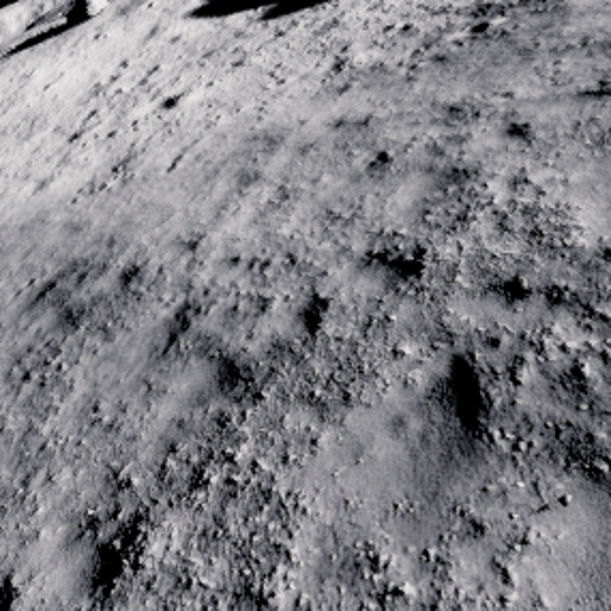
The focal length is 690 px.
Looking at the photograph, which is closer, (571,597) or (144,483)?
(571,597)

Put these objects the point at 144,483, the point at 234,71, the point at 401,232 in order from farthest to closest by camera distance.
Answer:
the point at 234,71
the point at 401,232
the point at 144,483

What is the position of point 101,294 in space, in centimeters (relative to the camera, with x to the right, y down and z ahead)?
(-312, -16, 1010)

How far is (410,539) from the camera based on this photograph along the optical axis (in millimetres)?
4459

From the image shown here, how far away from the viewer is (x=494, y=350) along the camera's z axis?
18.6 ft

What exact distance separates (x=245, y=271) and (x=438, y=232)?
8.28 ft

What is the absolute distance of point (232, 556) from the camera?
4.90m

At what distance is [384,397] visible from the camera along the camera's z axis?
225 inches

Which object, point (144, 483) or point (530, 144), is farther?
point (530, 144)

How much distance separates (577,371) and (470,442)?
93 cm

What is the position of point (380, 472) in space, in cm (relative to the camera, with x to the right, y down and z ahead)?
(51, 121, 504)

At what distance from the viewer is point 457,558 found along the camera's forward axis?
4.22 metres

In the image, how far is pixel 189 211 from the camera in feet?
38.6

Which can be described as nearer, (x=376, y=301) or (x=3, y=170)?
(x=376, y=301)

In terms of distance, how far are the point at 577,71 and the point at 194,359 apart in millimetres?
7127

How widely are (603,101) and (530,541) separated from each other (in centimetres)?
672

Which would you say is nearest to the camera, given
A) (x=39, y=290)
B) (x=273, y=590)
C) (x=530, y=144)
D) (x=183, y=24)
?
(x=273, y=590)

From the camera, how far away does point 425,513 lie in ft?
15.1

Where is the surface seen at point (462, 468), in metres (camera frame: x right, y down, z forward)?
(1.03, 1.10, 4.79)

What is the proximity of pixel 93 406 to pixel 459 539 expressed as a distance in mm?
4604

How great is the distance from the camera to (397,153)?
412 inches

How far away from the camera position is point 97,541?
18.3ft

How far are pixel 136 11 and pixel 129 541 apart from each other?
33327 millimetres
